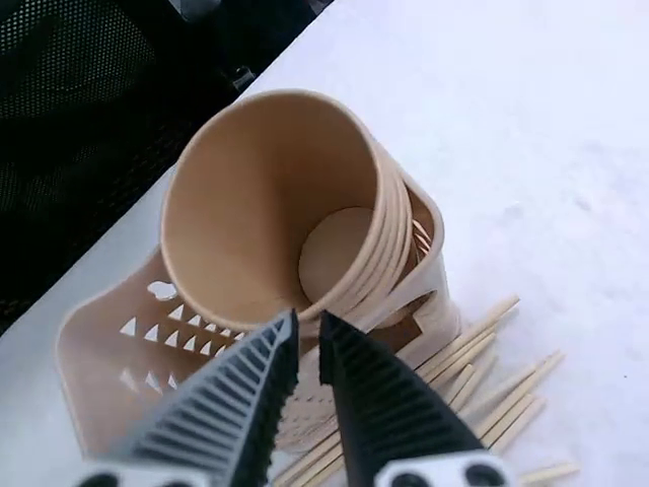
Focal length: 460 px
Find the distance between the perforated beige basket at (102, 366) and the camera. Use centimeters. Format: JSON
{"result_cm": 18.8}
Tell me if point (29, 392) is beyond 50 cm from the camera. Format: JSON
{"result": false}
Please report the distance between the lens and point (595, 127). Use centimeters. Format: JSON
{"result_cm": 27.2}
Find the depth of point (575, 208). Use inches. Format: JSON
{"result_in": 10.4}
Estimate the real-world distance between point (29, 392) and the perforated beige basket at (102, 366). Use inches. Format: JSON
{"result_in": 8.2}
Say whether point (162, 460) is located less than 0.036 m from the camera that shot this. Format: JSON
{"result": false}
